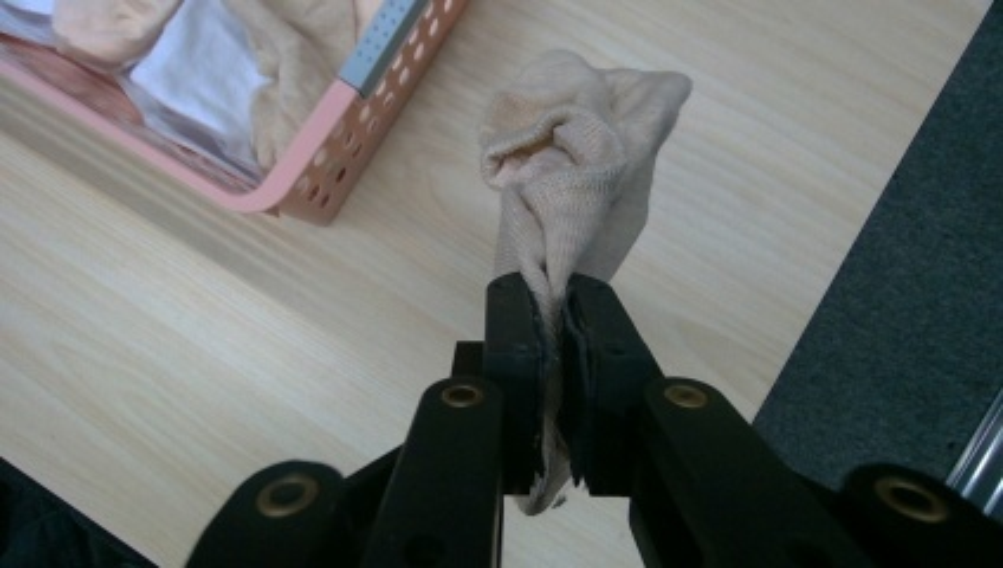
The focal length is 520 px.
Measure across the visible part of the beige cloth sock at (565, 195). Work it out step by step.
True size ≈ 5.1 cm
Edge pixels: (483, 167), (644, 222)
Size in the image = √((644 - 483)² + (222 - 167)²) = 170 px
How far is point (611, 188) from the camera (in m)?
0.117
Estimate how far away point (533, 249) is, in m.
0.117
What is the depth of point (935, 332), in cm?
92.4
